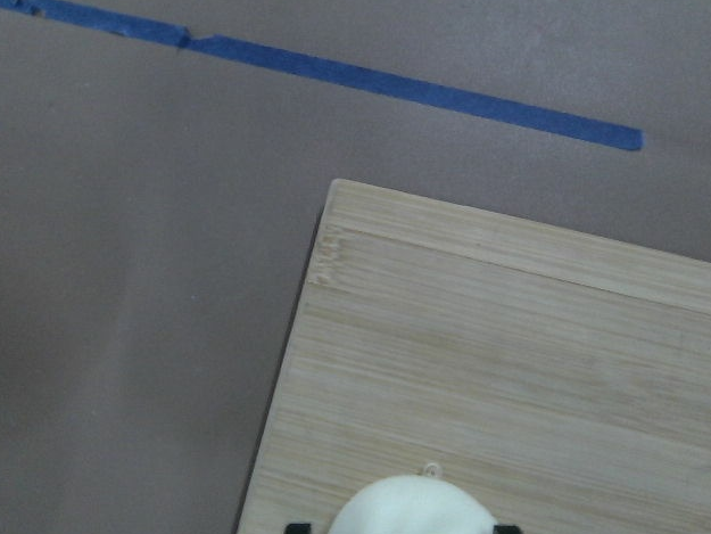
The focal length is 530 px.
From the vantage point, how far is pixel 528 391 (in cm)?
18.2

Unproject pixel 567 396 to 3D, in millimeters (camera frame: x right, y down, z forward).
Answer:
(73, 45, 182)

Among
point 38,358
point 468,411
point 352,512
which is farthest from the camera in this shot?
point 38,358

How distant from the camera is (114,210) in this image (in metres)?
0.21

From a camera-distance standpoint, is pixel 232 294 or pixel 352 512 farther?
pixel 232 294

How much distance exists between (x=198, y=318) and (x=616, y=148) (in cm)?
18.1

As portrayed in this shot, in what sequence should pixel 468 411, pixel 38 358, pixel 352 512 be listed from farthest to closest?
1. pixel 38 358
2. pixel 468 411
3. pixel 352 512

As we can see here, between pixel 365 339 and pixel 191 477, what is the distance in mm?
83

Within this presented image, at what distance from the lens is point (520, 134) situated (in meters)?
0.21

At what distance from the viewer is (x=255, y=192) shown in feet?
0.70

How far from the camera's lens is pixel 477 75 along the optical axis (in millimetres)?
220

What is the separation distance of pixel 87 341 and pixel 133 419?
36mm

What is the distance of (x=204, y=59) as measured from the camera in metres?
0.22

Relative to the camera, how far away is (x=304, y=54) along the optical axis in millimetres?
222

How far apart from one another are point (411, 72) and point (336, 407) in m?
0.14

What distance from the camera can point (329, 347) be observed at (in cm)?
18.6

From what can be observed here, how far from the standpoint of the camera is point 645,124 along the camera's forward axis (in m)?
0.22

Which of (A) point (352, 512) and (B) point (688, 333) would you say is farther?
(B) point (688, 333)

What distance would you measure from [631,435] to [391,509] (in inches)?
3.46

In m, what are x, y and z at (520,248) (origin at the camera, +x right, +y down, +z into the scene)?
(0.060, -0.007, 0.192)

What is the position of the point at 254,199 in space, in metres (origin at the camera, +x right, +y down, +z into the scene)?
(-0.041, -0.027, 0.212)

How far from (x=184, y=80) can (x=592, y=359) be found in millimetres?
193
